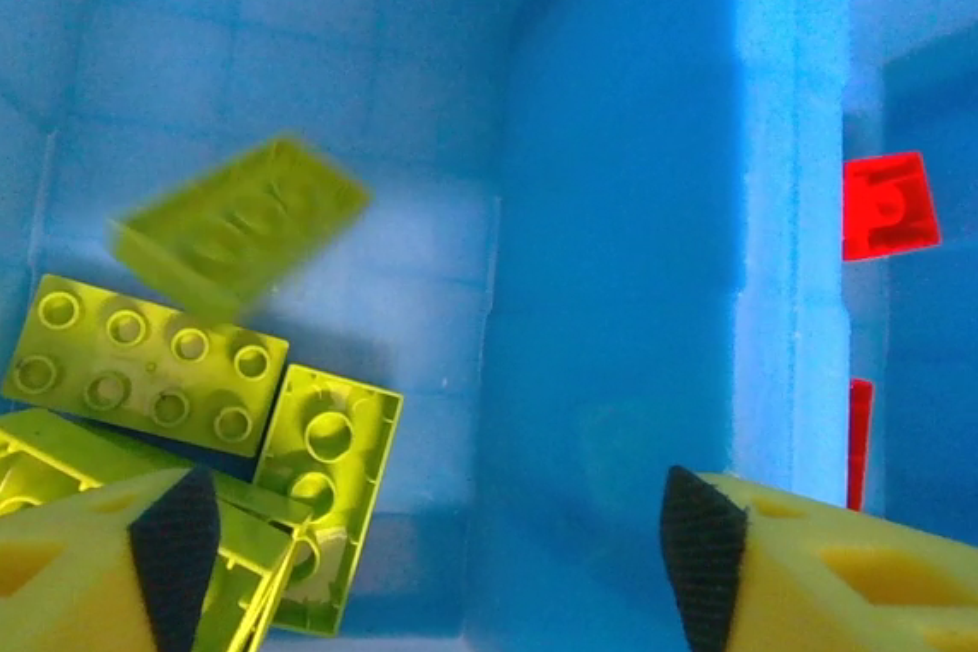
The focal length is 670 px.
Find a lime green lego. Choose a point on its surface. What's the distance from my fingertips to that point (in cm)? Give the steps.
Where the fingertips would meet: at (439, 505), depth ≈ 9.3 cm
Lime green lego: at (110, 356), depth ≈ 16.3 cm
Ahead = object depth − fingertip depth = 16.3 − 9.3 = 7.0 cm
Right of the fingertips ≈ -8.0 cm
Down from the fingertips ≈ -1.1 cm
Straight-line distance = √(ahead² + right² + down²) = √(7.0² + (-8.0)² + (-1.1)²) = 10.7 cm
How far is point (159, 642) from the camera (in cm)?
7.6
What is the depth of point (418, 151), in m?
0.200
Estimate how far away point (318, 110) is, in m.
0.193
